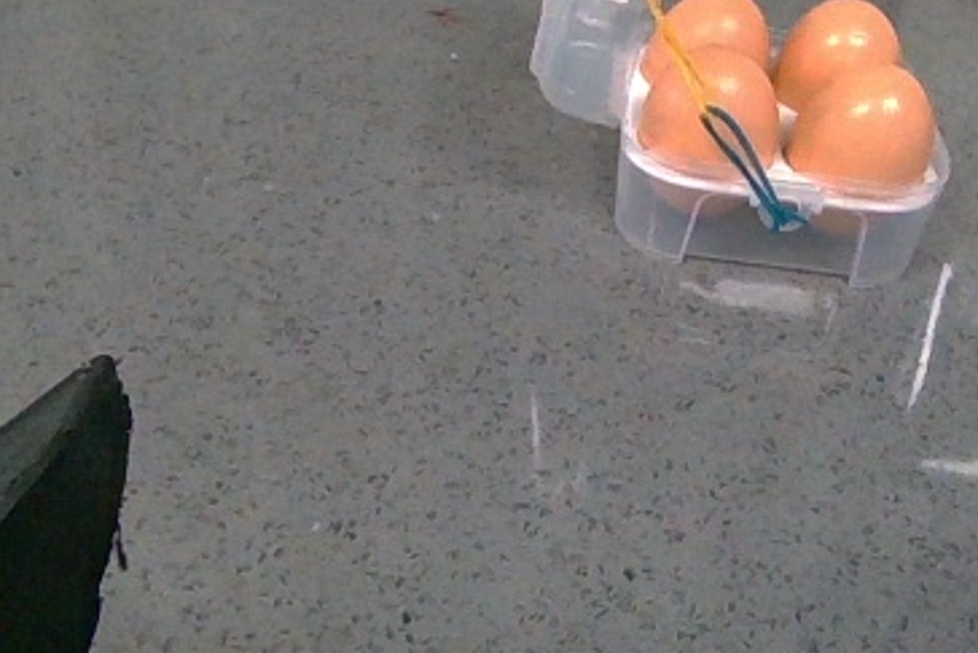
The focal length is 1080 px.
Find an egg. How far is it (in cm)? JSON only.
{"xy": [866, 127], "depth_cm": 31.2}
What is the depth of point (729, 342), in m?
0.307
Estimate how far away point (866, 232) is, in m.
0.321
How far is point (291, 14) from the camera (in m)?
0.477
